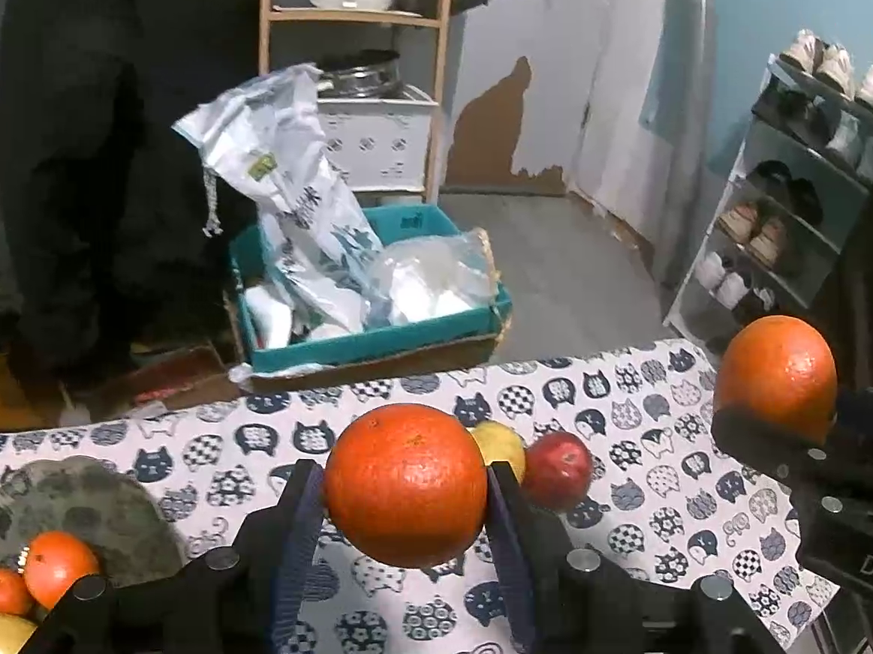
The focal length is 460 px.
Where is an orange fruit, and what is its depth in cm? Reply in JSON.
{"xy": [404, 477], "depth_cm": 10.4}
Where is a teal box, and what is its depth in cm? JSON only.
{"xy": [395, 223], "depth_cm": 76.7}
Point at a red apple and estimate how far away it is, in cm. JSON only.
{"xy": [558, 474], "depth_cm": 35.9}
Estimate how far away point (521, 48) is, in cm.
137.9
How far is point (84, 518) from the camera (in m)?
0.32
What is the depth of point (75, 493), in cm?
32.8
